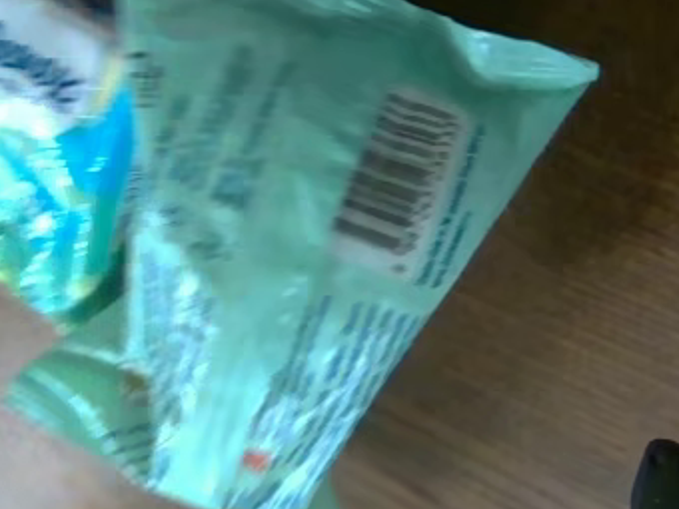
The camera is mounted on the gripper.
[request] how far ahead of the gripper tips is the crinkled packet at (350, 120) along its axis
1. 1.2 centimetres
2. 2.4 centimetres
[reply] 2
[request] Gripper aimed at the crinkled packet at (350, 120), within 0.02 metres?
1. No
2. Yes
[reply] 1
